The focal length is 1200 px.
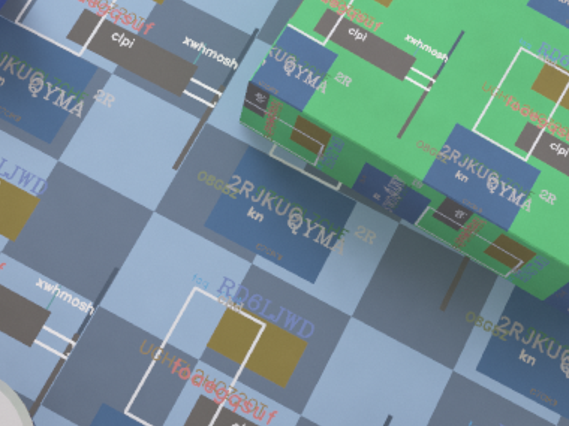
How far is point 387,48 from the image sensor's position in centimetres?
62.1

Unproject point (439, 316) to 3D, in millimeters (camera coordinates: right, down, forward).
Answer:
(81, 54, 639)

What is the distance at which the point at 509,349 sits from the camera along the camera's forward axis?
63.8 cm

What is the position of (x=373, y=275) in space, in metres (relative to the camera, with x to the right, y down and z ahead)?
(0.047, 0.033, 0.641)

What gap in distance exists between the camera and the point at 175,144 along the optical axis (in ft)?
2.134

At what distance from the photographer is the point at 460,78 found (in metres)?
0.620

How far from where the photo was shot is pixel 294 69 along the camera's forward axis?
611 mm

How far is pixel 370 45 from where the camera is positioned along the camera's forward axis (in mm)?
620

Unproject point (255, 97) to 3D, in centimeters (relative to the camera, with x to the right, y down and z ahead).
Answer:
(-1.5, -5.9, 61.9)

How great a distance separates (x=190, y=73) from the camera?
66.4 centimetres

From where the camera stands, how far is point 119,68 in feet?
2.166

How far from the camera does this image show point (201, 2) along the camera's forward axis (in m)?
0.679
